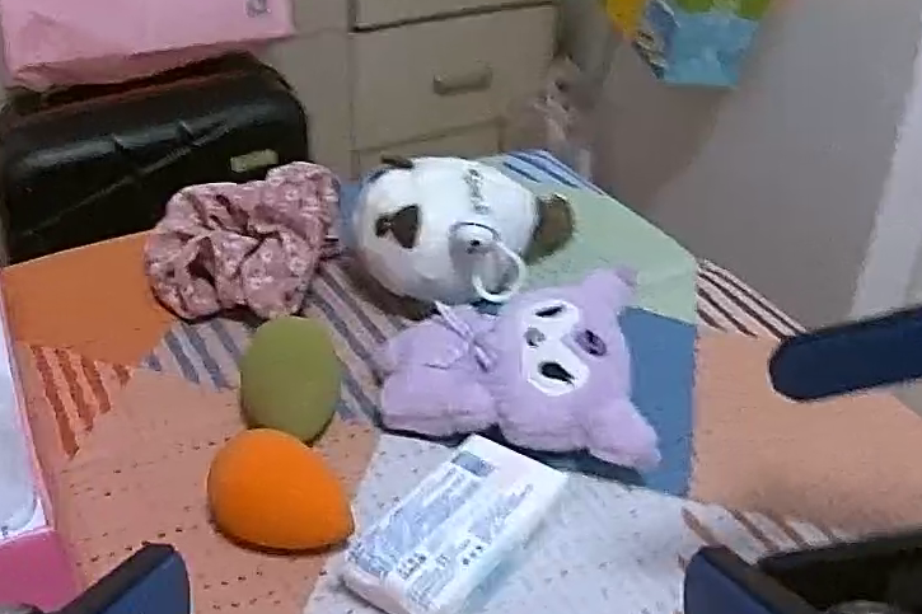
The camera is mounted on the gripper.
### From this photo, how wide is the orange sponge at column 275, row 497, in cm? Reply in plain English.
To fit around the orange sponge at column 275, row 497, the fingers should spread 4.7 centimeters.

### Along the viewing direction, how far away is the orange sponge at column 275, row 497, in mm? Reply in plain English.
In camera coordinates, the orange sponge at column 275, row 497 has a depth of 314 millimeters.

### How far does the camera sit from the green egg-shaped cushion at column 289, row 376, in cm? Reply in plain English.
From the viewpoint of this photo, the green egg-shaped cushion at column 289, row 376 is 36.3 centimeters away.

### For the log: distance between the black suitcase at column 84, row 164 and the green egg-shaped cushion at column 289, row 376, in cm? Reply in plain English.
Measured point to point, the black suitcase at column 84, row 164 and the green egg-shaped cushion at column 289, row 376 are 66.4 centimeters apart.

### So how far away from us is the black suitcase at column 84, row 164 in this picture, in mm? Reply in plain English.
From where the picture was taken, the black suitcase at column 84, row 164 is about 922 millimeters away.

